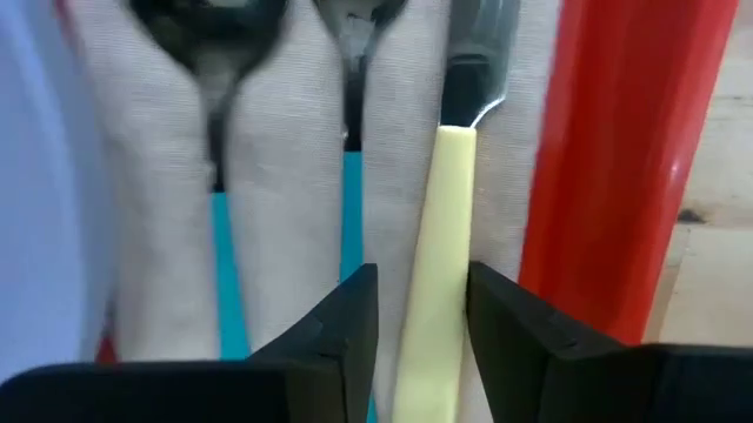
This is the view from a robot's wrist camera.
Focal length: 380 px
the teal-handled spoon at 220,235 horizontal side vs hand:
Left.
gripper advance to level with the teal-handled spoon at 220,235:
0.4 inches.
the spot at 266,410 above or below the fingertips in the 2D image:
Below.
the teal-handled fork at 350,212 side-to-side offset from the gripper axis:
0.8 inches left.
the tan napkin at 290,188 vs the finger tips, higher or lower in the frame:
Higher.
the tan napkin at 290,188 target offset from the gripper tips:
1.5 inches left, then 0.9 inches up, then 0.4 inches forward.
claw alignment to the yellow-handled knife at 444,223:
0.2 inches right, then 0.7 inches up.
